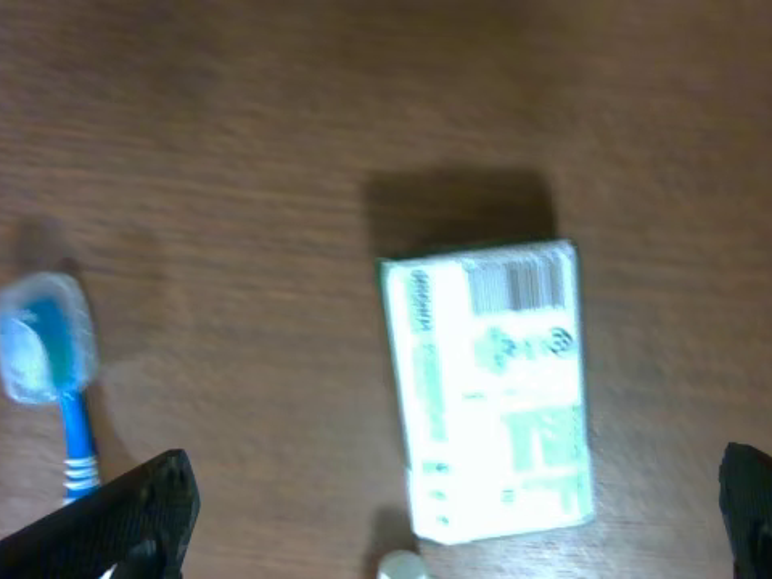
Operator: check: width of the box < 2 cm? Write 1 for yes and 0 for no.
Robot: 0
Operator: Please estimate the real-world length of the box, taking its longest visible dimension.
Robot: About 8.5 cm
